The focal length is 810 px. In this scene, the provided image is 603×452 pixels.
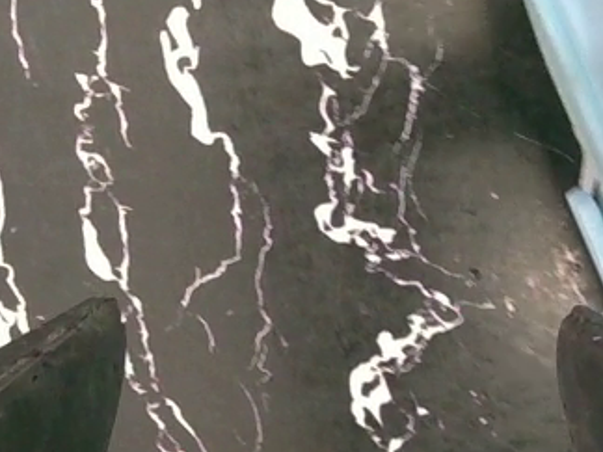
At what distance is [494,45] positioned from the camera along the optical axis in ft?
0.94

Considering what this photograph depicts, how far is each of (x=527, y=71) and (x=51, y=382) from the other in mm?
222

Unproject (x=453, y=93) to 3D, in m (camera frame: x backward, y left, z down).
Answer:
(-0.295, -0.056, -0.049)

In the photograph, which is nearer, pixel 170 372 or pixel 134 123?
pixel 134 123

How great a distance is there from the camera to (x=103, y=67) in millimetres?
319

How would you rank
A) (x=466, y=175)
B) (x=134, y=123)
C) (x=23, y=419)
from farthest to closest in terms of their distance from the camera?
(x=134, y=123), (x=466, y=175), (x=23, y=419)

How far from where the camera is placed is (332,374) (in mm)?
330

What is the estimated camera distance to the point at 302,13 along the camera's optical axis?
0.981 feet

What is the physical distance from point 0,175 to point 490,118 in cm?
19.9

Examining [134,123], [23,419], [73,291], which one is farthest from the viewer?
[73,291]

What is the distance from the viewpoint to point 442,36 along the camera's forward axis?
29.1 centimetres

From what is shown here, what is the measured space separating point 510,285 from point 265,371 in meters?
0.11

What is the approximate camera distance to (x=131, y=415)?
0.35 m

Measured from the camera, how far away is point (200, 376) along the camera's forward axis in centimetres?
34.2

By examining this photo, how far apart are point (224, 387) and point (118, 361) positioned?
19.4 cm

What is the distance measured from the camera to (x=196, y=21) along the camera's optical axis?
12.11 inches

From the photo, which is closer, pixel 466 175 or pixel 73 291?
pixel 466 175

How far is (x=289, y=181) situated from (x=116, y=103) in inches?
2.96

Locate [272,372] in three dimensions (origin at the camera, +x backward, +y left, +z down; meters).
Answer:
(-0.334, 0.011, 0.061)

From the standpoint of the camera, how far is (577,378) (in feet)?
0.44

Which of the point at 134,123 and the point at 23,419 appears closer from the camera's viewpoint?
the point at 23,419

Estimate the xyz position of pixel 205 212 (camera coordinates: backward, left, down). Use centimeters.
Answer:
(-32.4, 3.8, -0.5)

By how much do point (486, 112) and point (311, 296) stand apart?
0.327ft
